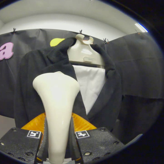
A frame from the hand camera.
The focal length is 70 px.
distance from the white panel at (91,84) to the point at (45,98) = 0.13 m
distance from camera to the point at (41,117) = 0.10 m
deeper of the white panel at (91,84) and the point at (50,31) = the point at (50,31)
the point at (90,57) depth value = 0.23 m
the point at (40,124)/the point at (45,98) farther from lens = the point at (45,98)
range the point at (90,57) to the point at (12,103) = 0.76 m
